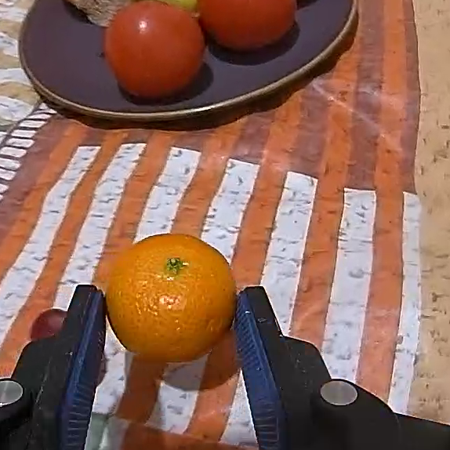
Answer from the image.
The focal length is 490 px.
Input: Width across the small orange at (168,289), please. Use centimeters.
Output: It measures about 3.1 cm.
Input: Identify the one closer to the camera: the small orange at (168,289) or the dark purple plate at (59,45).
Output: Looks like the small orange.
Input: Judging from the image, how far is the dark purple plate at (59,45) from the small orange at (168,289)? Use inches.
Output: About 8.0 in apart.
